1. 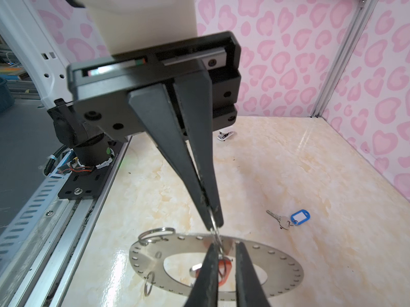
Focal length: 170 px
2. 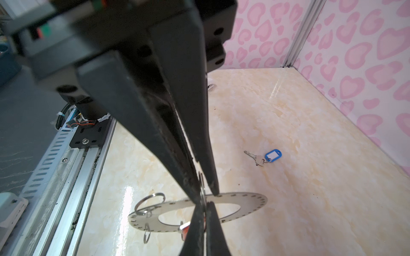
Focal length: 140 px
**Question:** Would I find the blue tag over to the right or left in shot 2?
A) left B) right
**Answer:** B)

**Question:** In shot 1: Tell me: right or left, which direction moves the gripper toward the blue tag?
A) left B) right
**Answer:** B)

